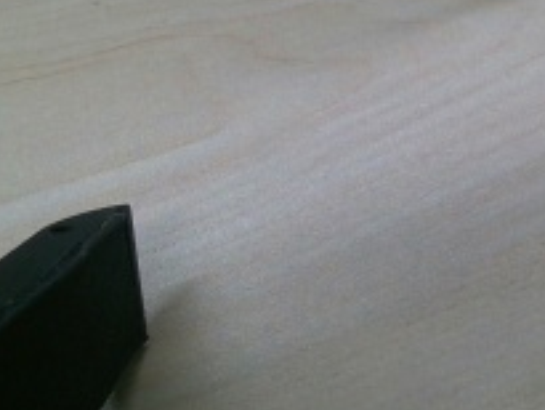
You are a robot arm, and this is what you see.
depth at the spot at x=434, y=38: 12.5 cm
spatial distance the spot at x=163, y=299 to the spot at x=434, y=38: 7.9 cm
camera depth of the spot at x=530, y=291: 9.9 cm
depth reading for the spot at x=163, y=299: 11.0 cm
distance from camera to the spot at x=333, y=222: 11.1 cm
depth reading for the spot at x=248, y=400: 10.0 cm
